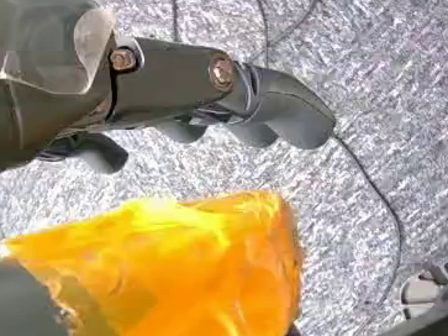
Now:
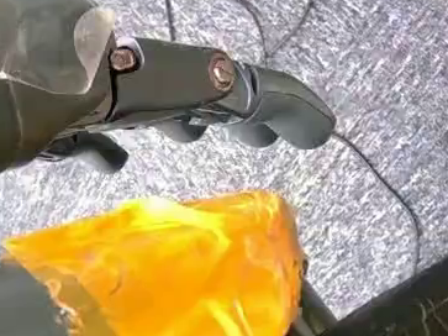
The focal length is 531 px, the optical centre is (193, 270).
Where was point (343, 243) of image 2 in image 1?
[327, 241]
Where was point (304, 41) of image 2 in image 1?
[307, 35]
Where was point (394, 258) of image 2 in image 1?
[375, 261]
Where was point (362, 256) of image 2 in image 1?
[344, 255]
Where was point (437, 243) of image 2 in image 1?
[418, 251]
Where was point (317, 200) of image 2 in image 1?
[306, 196]
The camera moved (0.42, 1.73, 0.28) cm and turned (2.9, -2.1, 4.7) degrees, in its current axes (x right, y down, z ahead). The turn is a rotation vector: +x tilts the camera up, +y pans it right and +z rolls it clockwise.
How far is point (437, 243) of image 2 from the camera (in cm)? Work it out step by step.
Same point in image 1: (418, 251)
Lens distortion: small
With the camera's turn undone = (418, 251) rotated by (-2.9, 2.1, -4.7) degrees = (440, 258)
Disparity in y = 258 - 243 = 15 px
Pixels from centre = 258 - 270 = -12 px
Depth = (focal length * move down - pixels from centre * move ahead) / disparity = (531 * 1.73 - (-12) * 0.28) / 15 = (918.63 - (-3.36)) / 15 = 921.99 / 15 = 61.5 cm
